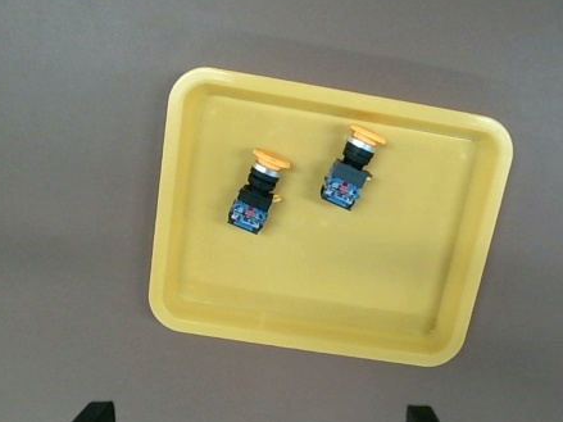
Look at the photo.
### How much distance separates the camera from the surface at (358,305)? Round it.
About 53 cm.

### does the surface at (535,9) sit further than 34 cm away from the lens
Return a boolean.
True

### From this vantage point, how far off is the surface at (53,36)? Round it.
About 49 cm.

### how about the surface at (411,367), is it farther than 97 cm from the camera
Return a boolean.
False

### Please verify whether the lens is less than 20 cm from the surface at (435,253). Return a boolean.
False

